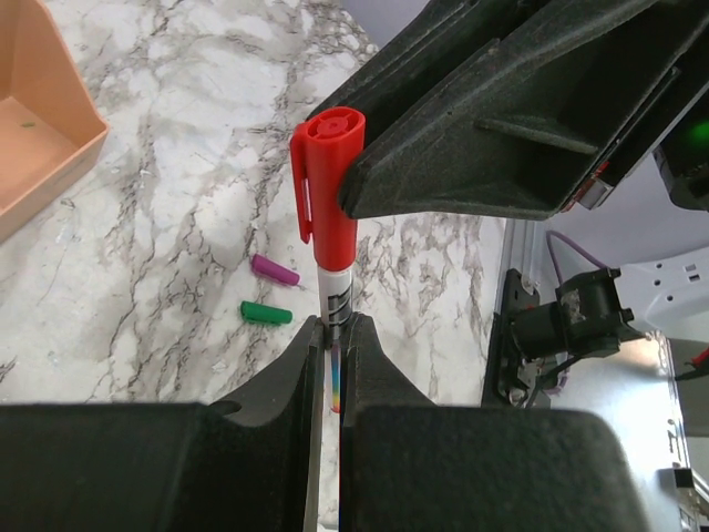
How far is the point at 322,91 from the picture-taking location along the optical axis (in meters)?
0.484

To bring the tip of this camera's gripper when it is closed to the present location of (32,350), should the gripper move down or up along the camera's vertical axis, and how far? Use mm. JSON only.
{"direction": "down", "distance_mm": 25}

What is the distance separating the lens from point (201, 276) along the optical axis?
0.318 meters

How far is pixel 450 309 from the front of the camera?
497mm

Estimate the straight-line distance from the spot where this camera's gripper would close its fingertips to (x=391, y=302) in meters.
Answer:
0.293

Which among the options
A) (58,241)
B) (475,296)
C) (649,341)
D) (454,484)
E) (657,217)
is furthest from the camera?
(649,341)

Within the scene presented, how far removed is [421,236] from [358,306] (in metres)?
0.146

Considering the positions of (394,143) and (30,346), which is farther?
(30,346)

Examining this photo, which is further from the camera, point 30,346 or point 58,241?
point 58,241

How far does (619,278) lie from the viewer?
45.0 centimetres

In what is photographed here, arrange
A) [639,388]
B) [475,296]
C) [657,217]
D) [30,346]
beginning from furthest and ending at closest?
[639,388], [657,217], [475,296], [30,346]

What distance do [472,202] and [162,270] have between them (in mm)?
250

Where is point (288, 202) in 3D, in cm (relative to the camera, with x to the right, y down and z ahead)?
(-6.4, -6.3, 39.6)

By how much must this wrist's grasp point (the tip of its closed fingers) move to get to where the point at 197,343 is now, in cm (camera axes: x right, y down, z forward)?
(-10.4, 3.1, 15.1)

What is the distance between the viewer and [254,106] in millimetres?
409

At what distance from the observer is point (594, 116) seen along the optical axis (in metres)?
0.120

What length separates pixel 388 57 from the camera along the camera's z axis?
0.094 meters

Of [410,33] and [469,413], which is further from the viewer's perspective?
[410,33]

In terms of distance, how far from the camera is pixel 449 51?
97 millimetres

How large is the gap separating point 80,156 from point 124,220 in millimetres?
52

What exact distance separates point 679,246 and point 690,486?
411 millimetres

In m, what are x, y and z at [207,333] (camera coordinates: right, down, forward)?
(-0.107, 0.043, 0.307)

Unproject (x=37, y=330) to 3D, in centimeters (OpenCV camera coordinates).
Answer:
(-18.2, 3.3, 24.3)

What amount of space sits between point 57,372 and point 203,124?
222 millimetres

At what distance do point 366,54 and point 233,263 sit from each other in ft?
1.234

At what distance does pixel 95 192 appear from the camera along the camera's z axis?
0.290 metres

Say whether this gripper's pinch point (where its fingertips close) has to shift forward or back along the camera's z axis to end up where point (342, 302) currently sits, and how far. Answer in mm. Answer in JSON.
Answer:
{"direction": "back", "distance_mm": 26}
